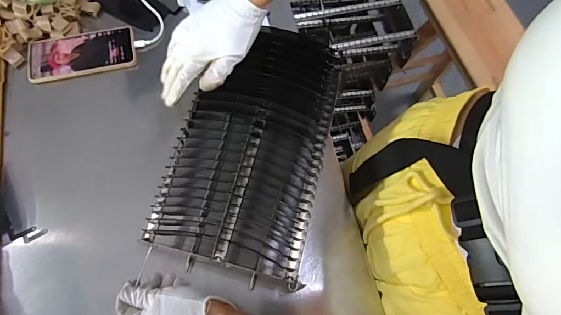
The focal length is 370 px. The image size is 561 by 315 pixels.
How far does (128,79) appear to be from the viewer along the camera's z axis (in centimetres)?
59.3

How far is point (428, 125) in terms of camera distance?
419mm

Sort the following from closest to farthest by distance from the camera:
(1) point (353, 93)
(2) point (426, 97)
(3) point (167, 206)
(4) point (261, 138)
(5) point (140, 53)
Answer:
(3) point (167, 206) < (4) point (261, 138) < (5) point (140, 53) < (1) point (353, 93) < (2) point (426, 97)

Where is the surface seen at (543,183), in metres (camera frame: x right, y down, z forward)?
(0.139, 0.013, 0.197)

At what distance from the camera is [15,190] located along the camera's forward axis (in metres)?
0.512

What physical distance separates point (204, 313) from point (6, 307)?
0.288 meters

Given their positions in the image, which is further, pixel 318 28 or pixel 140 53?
pixel 318 28

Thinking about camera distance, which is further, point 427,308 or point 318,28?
point 318,28

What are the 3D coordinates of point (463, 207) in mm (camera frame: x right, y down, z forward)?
(169, 46, 344)

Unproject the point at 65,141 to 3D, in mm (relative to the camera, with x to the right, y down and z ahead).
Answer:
(-319, -23, 552)

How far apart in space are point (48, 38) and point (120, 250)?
37.6 centimetres

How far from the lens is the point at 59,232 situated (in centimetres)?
49.7

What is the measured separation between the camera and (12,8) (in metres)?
0.599

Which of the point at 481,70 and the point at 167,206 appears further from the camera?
the point at 481,70

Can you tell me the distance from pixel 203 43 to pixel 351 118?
2.434 ft

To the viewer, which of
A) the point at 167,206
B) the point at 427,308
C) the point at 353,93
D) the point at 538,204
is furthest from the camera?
the point at 353,93

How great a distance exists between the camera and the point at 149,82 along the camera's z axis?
59.8 centimetres

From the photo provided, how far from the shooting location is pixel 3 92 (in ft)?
1.876

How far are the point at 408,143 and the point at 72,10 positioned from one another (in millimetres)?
576

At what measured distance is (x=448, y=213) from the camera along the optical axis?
0.357 m

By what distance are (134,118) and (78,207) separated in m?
0.155

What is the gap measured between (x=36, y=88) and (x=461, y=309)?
642 millimetres

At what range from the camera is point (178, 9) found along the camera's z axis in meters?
0.646
